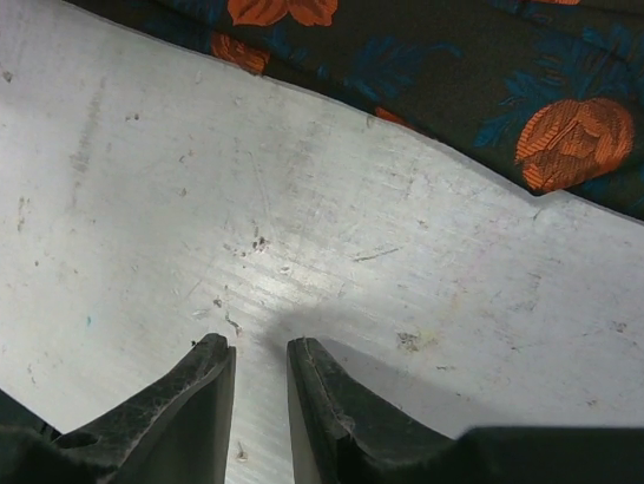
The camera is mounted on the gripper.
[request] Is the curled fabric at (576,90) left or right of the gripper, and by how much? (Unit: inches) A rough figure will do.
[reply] 3 in to the right, roughly.
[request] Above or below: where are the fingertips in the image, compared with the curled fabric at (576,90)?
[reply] In the image, the fingertips are below the curled fabric at (576,90).
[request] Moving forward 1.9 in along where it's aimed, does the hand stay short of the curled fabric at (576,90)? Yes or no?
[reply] No
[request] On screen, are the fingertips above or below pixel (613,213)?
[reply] The fingertips appear below pixel (613,213) in the picture.
